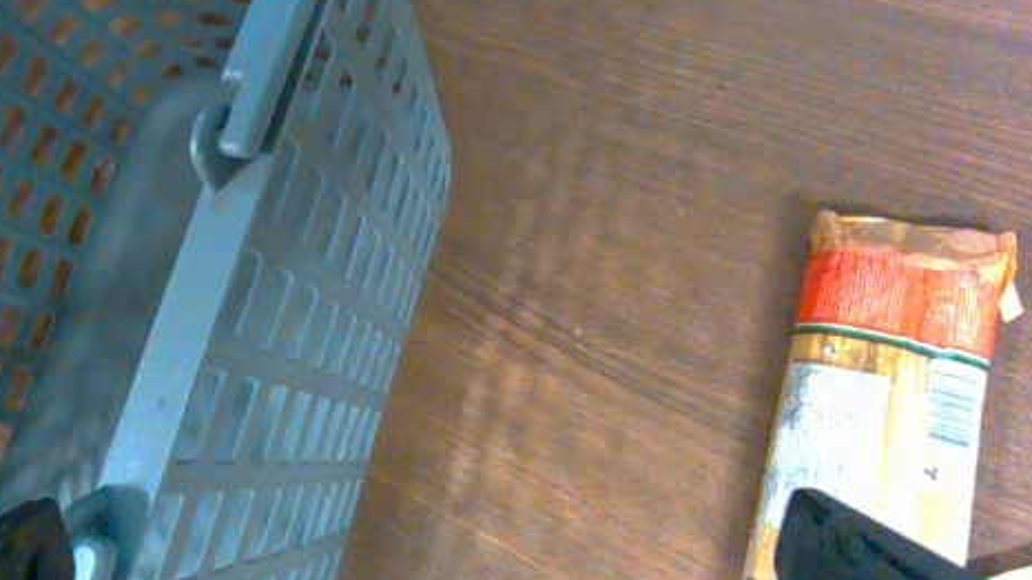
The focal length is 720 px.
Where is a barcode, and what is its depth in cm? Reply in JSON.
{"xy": [955, 381], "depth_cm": 32.9}
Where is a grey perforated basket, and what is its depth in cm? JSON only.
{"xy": [32, 322], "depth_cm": 45.0}
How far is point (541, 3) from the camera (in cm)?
48.2
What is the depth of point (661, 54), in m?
0.449
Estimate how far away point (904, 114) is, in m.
0.399
